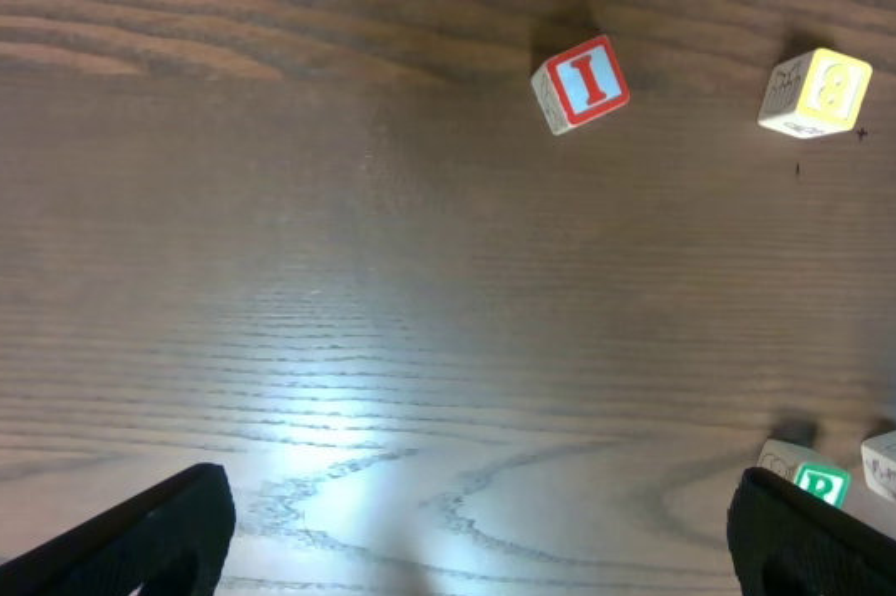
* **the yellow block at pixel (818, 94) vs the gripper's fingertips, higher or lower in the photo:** higher
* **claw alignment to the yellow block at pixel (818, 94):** 15.4 cm right, then 4.9 cm up
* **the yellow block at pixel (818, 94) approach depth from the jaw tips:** 18.8 cm
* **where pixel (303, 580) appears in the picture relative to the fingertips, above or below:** below
